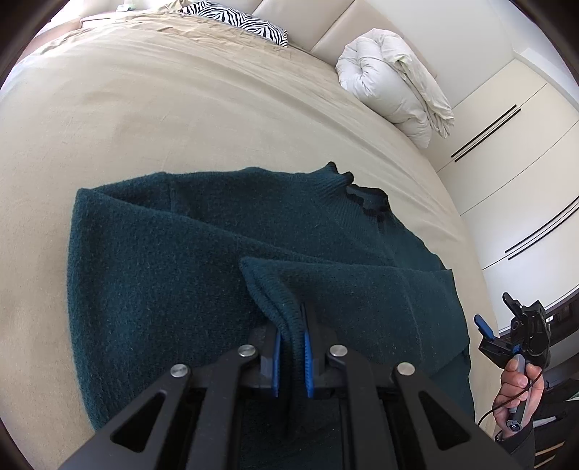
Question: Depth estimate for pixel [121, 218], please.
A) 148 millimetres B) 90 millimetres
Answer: B

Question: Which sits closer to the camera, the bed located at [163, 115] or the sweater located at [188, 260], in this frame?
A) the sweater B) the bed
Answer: A

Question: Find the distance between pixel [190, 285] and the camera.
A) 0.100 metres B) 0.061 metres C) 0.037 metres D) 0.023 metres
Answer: A

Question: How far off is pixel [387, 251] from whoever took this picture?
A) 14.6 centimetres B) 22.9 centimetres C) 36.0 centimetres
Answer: B

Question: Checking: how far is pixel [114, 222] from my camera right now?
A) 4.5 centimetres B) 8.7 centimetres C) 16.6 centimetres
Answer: B

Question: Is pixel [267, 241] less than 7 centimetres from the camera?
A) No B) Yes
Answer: A

